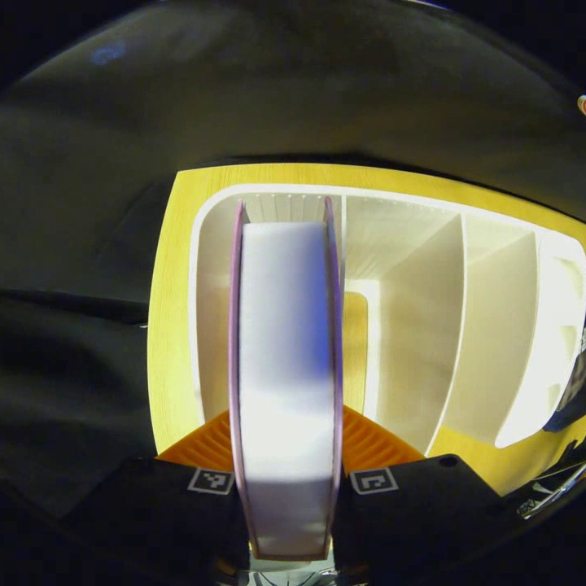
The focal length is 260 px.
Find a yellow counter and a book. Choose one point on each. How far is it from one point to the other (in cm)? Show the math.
Yellow counter: pixel (168, 325), depth: about 33.6 cm
Book: pixel (286, 382), depth: about 9.0 cm
Difference in the image plane: about 17.0 cm
Depth difference = 33.6 - 9.0 = 24.6 cm
Straight-line distance = sqrt(difference in the image plane^2 + depth difference^2) = sqrt(17.0^2 + 24.6^2) = 29.9 cm
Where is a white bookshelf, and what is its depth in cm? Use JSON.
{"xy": [485, 325], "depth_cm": 24.1}
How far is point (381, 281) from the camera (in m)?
0.33
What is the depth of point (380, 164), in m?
0.33
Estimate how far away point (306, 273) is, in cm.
10.4
